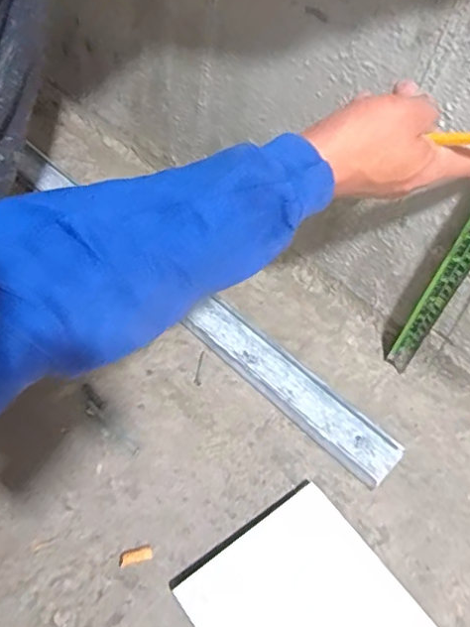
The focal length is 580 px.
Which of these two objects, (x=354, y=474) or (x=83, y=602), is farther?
(x=354, y=474)

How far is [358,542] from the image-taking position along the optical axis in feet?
1.619

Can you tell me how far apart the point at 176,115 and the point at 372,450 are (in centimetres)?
45.1

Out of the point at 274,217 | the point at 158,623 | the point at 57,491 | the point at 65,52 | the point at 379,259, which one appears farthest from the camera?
the point at 65,52

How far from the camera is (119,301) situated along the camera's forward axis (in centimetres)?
28.1

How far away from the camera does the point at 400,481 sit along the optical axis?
1.786 ft

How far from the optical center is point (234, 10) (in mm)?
558

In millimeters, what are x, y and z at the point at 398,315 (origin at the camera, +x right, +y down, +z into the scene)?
(171, 2, 612)

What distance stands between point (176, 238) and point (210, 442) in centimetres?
30.0

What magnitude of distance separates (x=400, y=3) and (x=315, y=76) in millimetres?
107

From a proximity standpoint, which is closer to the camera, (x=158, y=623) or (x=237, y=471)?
(x=158, y=623)

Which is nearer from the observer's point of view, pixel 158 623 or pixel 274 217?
pixel 274 217

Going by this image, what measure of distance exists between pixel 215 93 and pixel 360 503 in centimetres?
45.0

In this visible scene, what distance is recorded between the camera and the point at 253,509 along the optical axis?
51.5 centimetres

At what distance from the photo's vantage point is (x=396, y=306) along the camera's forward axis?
1.993ft

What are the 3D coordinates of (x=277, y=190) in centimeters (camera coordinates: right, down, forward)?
(2.4, -7.0, 32.4)

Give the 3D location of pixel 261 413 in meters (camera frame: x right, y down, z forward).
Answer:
(0.025, 0.097, 0.574)

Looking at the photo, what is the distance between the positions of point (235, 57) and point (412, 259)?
0.902ft

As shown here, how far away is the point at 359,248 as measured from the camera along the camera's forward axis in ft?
1.982

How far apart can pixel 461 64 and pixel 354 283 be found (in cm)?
25.9

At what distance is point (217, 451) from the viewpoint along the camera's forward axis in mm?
545

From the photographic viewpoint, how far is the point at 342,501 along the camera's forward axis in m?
0.527

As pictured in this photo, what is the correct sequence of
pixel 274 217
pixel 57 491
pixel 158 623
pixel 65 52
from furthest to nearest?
1. pixel 65 52
2. pixel 57 491
3. pixel 158 623
4. pixel 274 217
